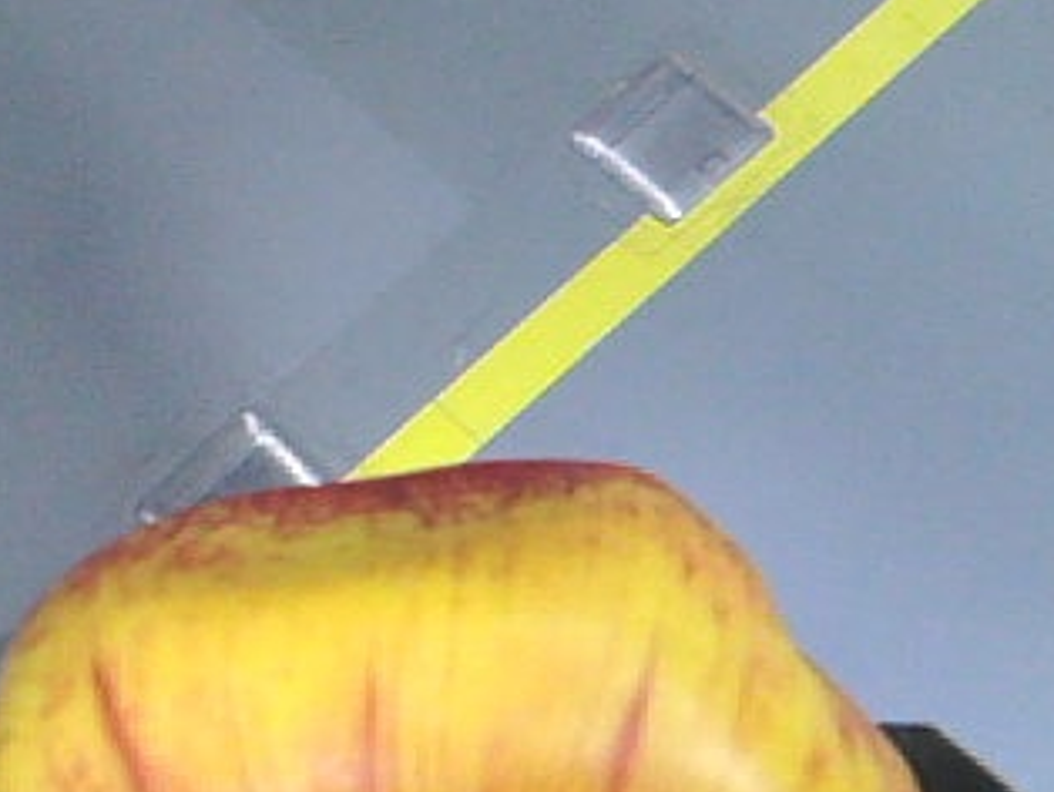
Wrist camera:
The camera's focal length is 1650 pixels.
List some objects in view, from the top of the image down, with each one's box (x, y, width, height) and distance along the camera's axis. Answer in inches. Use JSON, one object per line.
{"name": "clear plastic square", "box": [571, 57, 201, 164], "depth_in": 51.5}
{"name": "clear plastic square", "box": [138, 409, 188, 111], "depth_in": 48.5}

